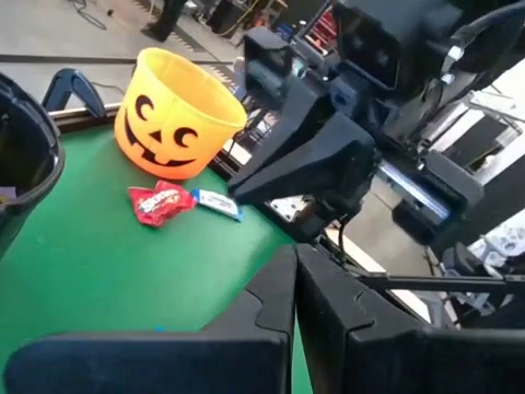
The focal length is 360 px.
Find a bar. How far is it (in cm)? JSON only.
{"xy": [216, 205], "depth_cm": 56.4}
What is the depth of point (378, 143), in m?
0.207
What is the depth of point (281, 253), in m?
0.099
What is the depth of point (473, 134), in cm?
402.9
